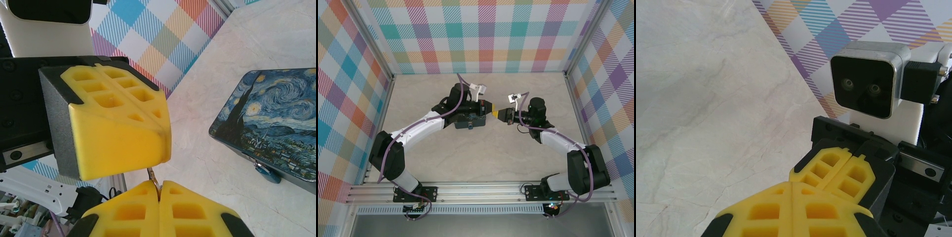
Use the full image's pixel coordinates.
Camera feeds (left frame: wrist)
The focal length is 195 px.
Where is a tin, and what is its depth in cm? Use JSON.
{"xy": [276, 118], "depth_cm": 23.3}
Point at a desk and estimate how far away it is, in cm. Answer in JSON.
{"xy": [207, 148], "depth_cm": 41.4}
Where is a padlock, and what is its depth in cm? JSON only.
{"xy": [268, 173], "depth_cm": 25.7}
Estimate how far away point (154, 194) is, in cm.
7.7
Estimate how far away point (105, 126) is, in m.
0.073
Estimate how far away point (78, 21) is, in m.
0.117
